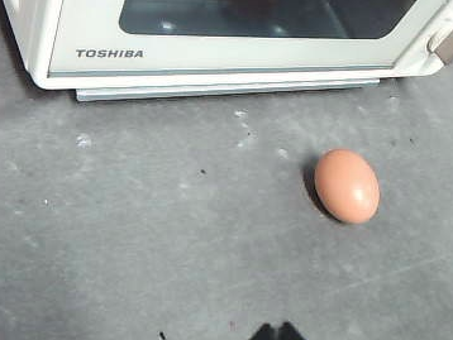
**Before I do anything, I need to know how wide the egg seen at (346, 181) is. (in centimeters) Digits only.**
4.7

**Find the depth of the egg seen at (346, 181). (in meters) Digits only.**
0.414

